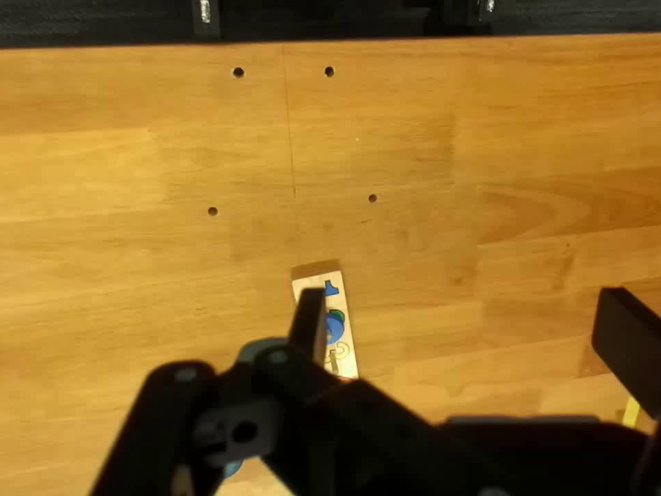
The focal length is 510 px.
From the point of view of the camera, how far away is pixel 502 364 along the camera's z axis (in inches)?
25.23

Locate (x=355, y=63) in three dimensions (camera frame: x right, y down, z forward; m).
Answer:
(0.024, -0.169, 0.465)

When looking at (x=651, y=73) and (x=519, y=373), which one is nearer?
(x=651, y=73)

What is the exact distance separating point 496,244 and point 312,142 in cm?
23.8

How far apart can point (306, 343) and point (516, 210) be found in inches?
18.66

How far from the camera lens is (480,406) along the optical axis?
66.6cm

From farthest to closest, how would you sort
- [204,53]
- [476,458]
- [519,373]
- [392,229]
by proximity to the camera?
1. [519,373]
2. [392,229]
3. [204,53]
4. [476,458]

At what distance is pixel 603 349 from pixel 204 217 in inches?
16.46

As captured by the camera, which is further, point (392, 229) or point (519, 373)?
point (519, 373)

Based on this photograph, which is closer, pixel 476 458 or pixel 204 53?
pixel 476 458

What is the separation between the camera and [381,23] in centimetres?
118.2

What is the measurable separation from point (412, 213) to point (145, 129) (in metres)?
0.267

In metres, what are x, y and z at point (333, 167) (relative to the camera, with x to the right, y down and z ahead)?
(0.004, -0.080, 0.504)

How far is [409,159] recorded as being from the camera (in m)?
0.510

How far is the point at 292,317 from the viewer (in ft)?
1.858

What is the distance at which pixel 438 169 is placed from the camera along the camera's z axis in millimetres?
518

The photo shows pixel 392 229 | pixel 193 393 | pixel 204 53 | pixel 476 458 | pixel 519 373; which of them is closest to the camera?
pixel 476 458

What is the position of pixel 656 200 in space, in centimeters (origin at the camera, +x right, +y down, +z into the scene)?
(38.5, -5.7, 56.8)

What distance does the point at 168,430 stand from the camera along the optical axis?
0.092 metres

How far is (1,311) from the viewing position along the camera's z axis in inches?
20.53

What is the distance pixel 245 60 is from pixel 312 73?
59 mm

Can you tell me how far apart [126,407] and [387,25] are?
0.993 metres

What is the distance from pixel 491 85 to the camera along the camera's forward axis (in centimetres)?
48.9
